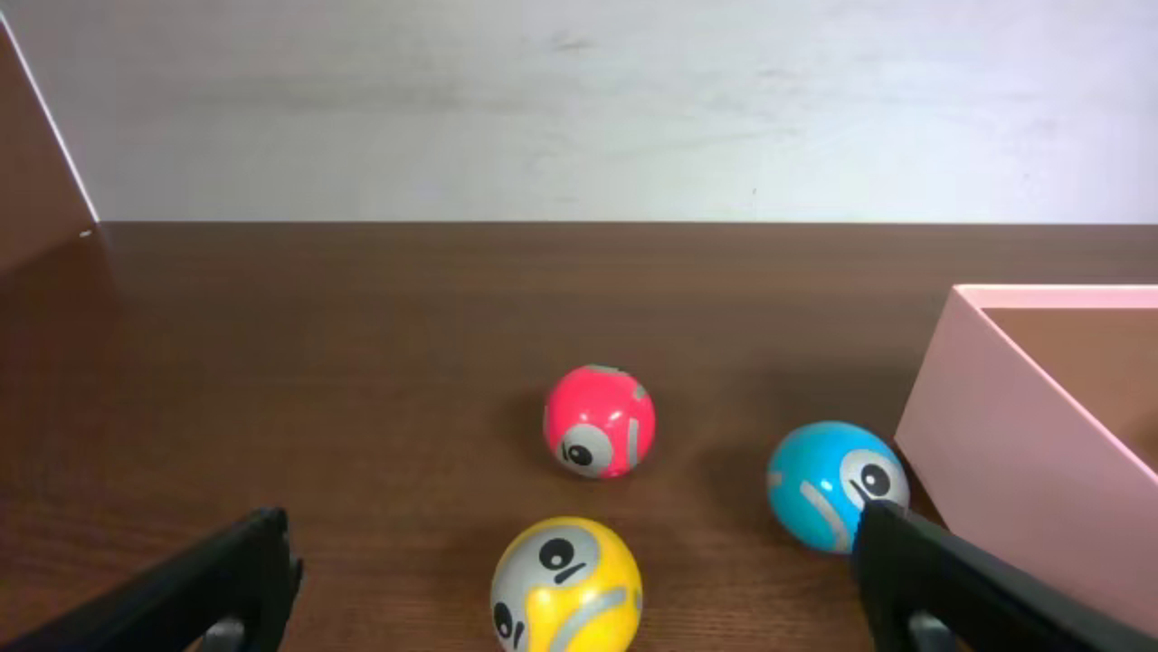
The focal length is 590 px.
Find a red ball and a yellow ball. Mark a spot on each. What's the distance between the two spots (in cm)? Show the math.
Red ball: pixel (601, 410), depth ≈ 29.1 cm
Yellow ball: pixel (569, 585), depth ≈ 20.2 cm
Gap in the image plane ≈ 5.0 cm
Depth gap = 29.1 - 20.2 = 8.9 cm
Total distance = √(gap in the image plane² + depth gap²) = √(5.0² + 8.9²) = 10.2 cm
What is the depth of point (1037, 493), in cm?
21.7
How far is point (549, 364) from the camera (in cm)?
40.9
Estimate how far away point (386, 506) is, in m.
0.305
